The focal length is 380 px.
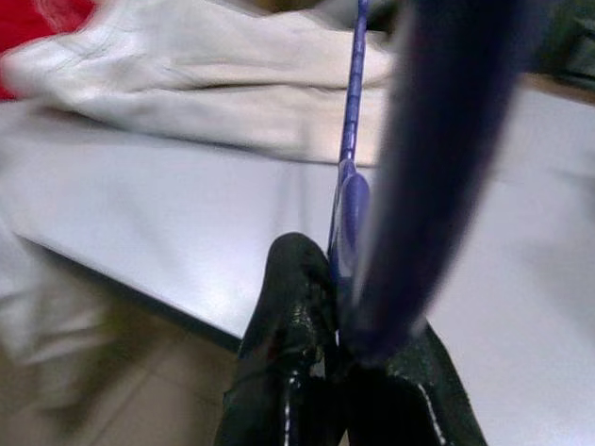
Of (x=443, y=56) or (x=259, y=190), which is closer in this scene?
(x=443, y=56)

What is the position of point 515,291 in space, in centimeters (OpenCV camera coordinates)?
(14.6, 4.6, 25.4)

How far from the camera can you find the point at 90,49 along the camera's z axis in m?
0.38

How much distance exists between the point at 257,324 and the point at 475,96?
5.5 centimetres

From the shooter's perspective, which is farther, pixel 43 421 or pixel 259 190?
pixel 43 421

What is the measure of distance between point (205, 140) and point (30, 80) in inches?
5.86

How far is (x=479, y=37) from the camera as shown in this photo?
0.211 feet

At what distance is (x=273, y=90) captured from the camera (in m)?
0.41

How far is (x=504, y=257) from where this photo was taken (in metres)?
0.28

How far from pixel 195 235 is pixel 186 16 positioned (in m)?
0.33

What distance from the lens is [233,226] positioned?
0.854ft

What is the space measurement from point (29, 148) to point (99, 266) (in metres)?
0.15

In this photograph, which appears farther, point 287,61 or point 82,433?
point 82,433

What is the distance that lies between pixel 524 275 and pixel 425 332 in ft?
0.78

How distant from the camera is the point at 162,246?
236 mm

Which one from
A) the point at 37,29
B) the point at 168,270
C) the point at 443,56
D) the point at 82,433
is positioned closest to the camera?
the point at 443,56

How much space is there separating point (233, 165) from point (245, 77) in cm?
14.9

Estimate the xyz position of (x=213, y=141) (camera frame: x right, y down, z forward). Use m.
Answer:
(-0.075, -0.073, 0.343)

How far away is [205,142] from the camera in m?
0.34

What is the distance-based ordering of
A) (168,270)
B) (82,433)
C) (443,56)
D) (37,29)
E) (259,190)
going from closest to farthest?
(443,56) → (168,270) → (259,190) → (37,29) → (82,433)

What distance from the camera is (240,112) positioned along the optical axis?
347 millimetres

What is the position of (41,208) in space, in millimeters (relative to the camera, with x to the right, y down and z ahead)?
(-165, -9, 245)

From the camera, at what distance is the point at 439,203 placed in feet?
0.23
